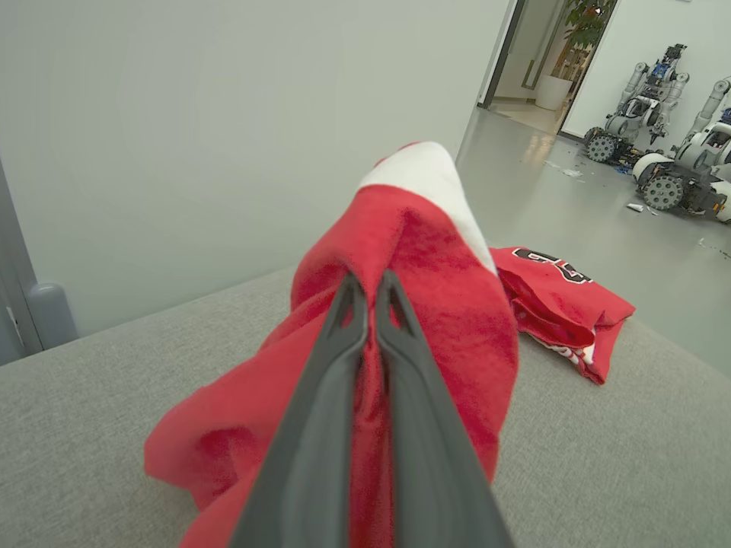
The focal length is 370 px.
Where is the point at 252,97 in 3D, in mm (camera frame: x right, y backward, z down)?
(-167, -542, -263)

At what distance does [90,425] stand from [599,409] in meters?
0.389

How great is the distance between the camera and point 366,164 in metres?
0.801

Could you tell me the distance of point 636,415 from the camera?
333mm

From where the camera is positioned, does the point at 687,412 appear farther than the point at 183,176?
No

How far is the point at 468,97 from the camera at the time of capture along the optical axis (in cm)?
93.0

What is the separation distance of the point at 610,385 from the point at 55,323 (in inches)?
27.29

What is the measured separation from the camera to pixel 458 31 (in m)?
0.784

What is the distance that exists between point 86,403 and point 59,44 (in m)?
0.373

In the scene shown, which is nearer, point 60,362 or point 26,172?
point 60,362

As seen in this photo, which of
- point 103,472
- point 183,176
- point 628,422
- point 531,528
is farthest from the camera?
point 183,176

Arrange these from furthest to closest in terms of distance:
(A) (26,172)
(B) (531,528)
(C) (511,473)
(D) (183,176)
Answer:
(D) (183,176) > (A) (26,172) > (C) (511,473) > (B) (531,528)

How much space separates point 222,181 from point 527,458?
1.775 feet

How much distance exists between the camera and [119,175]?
471mm

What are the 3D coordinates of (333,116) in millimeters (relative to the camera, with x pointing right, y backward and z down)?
(-56, -670, -289)

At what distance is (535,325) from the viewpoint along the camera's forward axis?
37.4 centimetres

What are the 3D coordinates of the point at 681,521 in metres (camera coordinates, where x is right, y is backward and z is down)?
(0.226, -0.259, 0.177)

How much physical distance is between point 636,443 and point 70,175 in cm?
64.9

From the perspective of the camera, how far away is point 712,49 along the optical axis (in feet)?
8.528

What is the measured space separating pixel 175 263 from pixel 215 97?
0.882 feet

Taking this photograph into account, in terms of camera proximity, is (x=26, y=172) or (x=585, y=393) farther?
(x=26, y=172)

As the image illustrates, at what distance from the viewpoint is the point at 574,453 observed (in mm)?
283

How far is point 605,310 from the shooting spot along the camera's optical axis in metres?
0.430
